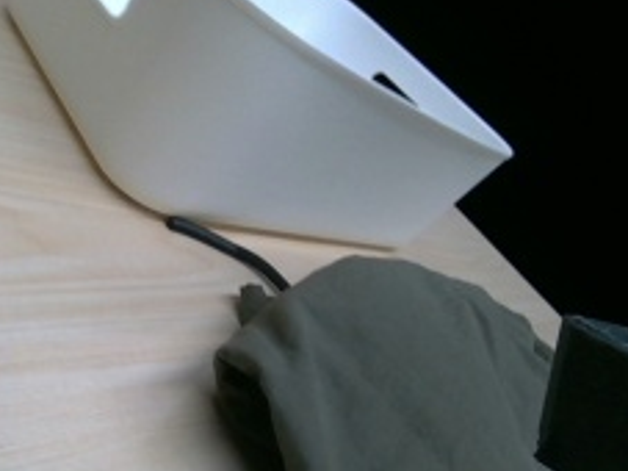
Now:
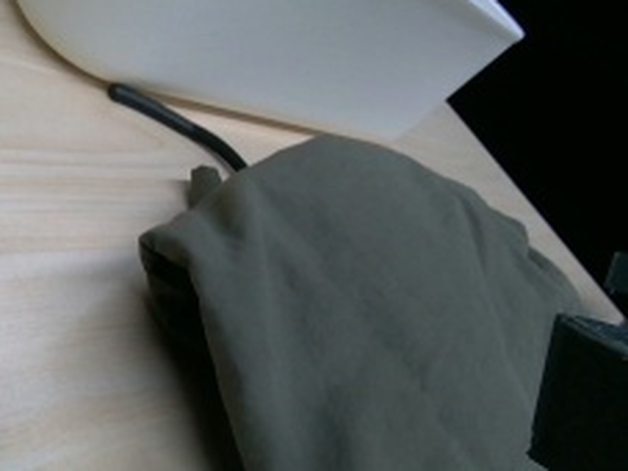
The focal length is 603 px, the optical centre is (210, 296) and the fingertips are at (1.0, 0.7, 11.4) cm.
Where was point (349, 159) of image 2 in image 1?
[374, 275]
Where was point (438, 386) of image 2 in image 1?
[463, 468]
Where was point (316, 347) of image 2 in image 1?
[361, 438]
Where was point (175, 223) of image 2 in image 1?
[240, 338]
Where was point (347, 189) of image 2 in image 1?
[374, 302]
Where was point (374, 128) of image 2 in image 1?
[389, 235]
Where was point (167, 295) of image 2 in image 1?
[235, 397]
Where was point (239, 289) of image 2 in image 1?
[297, 392]
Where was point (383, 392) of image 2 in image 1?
out of view
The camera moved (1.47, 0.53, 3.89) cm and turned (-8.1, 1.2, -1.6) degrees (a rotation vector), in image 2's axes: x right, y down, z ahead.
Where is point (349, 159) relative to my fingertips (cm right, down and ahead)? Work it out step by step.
In image 1: (374, 275)
Lens distortion: small
Corrected for the turn = (374, 275) rotated by (8.1, -1.2, 1.6) degrees = (364, 194)
Shift in y = 194 − 159 = 35 px
Pixels from centre = 194 − 296 = -102 px
Depth = (focal length × move down − pixels from centre × move ahead) ÷ shift = (603 × 0.53 − (-102) × 3.89) ÷ 35 = (319.59 − (-396.78)) ÷ 35 = 716.37 ÷ 35 = 20.5 cm
Right of the camera = (x − centre x) × depth ÷ focal length = (349 − 210) × 20.5 ÷ 603 = 4.7 cm
Down from the camera = (y − centre y) × depth ÷ focal length = (159 − 296) × 20.5 ÷ 603 = -4.7 cm
Offset = (right, down, depth) − fingertips = (4.7, -4.7, 20.5) − (1.0, 0.7, 11.4) = (3.7, -5.4, 9.1) cm
If I closed now, would that point be between the fingertips? no
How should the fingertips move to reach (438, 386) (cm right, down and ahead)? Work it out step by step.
In image 1: (463, 468)
Lens distortion: small
Corrected for the turn = (463, 468) rotated by (8.1, -1.2, 1.6) degrees = (437, 384)
Shift in y = 384 − 386 = -2 px, too small to triangulate
Depth ≈ 16.4 cm
Right of the camera = (x − centre x) × depth ÷ focal length = (438 − 210) × 16.4 ÷ 603 = 6.2 cm
Down from the camera = (y − centre y) × depth ÷ focal length = (386 − 296) × 16.4 ÷ 603 = 2.4 cm
Offset = (right, down, depth) − fingertips = (6.2, 2.4, 16.4) − (1.0, 0.7, 11.4) = (5.2, 1.7, 5.0) cm
If I closed now, would that point be between the fingertips? no
